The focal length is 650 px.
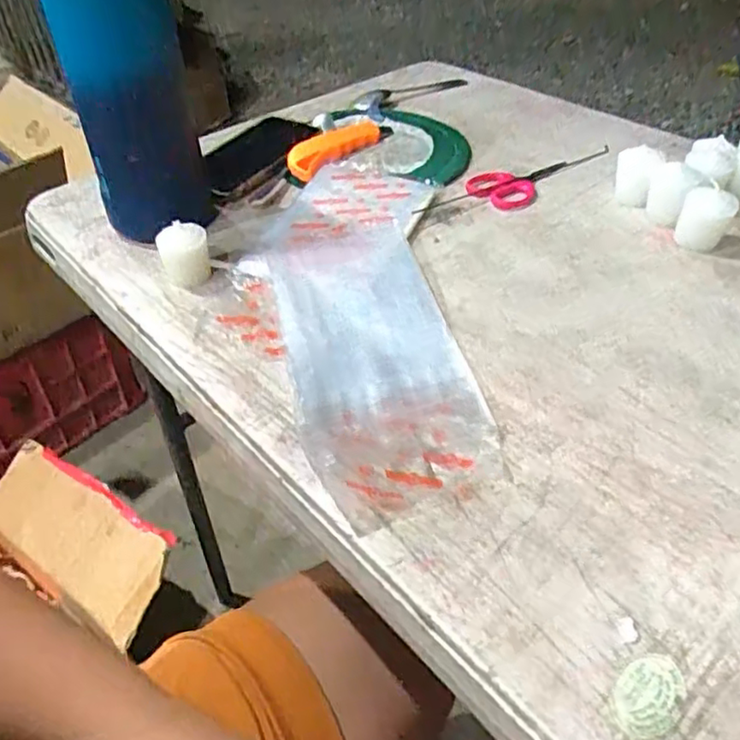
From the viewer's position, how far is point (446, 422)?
40.1cm

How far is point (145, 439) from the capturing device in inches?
50.89

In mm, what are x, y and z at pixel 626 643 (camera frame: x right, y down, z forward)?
(120, 127, 314)

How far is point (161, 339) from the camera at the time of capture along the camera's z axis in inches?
18.42

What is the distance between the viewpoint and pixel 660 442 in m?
0.39

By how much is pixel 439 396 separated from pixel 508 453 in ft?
0.18

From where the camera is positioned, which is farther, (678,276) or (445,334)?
(678,276)

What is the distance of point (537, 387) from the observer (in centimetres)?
42.6

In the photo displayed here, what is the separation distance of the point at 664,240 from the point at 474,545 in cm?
34.2

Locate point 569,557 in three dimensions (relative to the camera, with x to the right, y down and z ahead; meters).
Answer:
(0.102, 0.096, 0.343)

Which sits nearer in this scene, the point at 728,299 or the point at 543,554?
the point at 543,554

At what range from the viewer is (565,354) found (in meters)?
0.45

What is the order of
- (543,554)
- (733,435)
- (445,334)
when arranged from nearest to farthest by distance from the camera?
(543,554) → (733,435) → (445,334)

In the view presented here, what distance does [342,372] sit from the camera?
17.03 inches

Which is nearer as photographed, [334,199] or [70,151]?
[334,199]

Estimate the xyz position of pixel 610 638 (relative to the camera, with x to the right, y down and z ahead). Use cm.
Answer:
(11.3, 12.6, 31.6)

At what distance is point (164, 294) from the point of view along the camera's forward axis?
0.51 metres

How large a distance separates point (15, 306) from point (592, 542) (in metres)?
0.98

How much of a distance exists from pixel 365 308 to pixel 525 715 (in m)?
0.27

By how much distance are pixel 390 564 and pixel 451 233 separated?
316 mm

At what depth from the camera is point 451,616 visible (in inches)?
12.85

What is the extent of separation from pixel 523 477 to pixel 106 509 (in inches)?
27.55

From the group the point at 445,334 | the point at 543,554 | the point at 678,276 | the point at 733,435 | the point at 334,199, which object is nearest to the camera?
the point at 543,554
